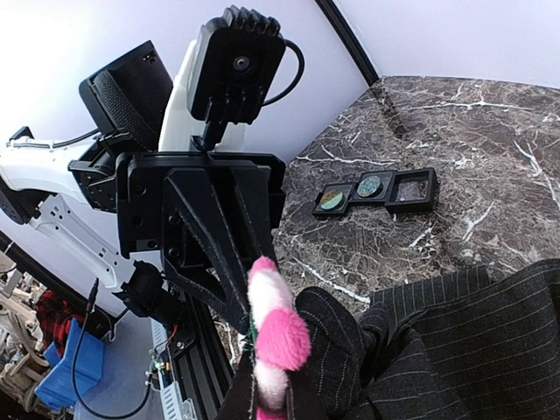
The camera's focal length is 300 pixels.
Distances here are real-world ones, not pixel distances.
Operator: Point column 493, row 330 from point column 176, row 26, distance?
Robot: 73.2 centimeters
Operator: In terms of depth, which comes first from the camera: point column 493, row 330 or point column 427, row 189?
Robot: Point column 493, row 330
Operator: which is deeper point column 360, row 168 or point column 374, row 195
Robot: Point column 360, row 168
Operator: Say how much deeper point column 345, row 201 sits than point column 421, row 234.
Robot: 12.4 centimeters
Operator: does the camera sit more than 100 centimeters from point column 176, row 26
(Y/N)
Robot: N
Operator: Please estimate how far point column 345, row 201 lies from point column 374, row 195.
Robot: 5.3 centimeters
